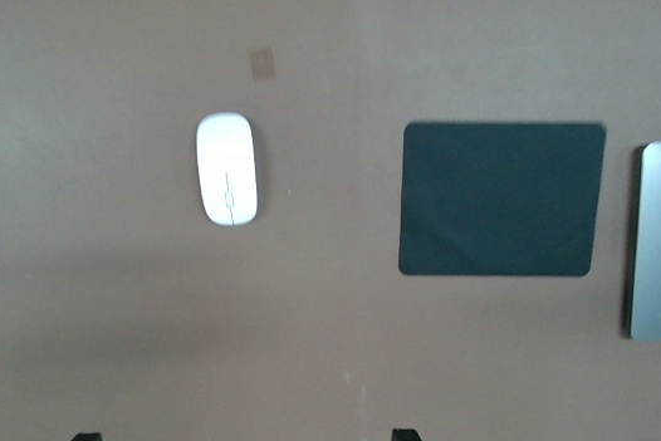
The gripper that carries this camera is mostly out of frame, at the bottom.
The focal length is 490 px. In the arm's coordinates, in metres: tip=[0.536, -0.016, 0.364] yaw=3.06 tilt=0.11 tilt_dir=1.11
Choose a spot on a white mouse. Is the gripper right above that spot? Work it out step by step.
White mouse: pixel (224, 143)
Going straight down, the gripper lands at: (285, 246)
Error right in the image ~ -0.060 m
Error up in the image ~ 0.109 m
Image right, in the arm's axes = (cos(yaw), sin(yaw)) = (cos(3.06), sin(3.06)) = (-0.997, 0.082)
Image up, in the arm's axes = (-sin(yaw), cos(yaw)) = (-0.082, -0.997)
Move = error right * image right + error up * image up = -0.060 * (-0.997, 0.082) + 0.109 * (-0.082, -0.997) = (0.051, -0.114) m
Target = tip + move = (0.536, -0.016) + (0.051, -0.114) = (0.587, -0.130) m
Distance to move = sqrt(0.051**2 + (-0.114)**2) = 0.125 m
Lined up (within 0.02 m)? 0.125 >= 0.02, so no
